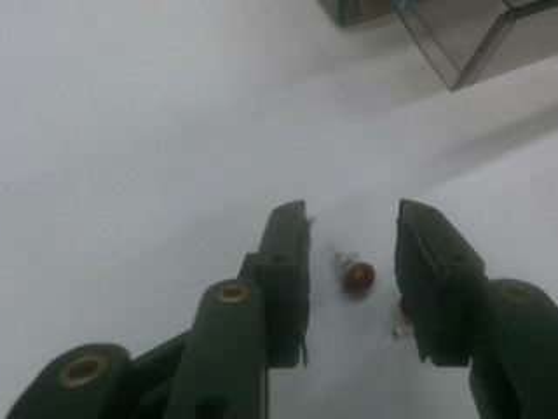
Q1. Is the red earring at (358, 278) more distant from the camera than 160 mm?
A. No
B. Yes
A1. A

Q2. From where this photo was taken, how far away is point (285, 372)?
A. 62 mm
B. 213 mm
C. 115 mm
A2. C

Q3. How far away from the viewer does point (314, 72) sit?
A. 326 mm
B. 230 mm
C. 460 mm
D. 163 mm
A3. D

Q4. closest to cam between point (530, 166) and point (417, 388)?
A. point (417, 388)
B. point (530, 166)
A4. A

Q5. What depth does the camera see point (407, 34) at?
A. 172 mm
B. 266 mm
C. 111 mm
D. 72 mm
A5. A

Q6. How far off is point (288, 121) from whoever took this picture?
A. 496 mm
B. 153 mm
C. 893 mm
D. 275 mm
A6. B

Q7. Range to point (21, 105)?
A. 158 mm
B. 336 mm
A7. A

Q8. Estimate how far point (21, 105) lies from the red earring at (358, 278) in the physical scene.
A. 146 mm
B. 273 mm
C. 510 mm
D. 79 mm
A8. A

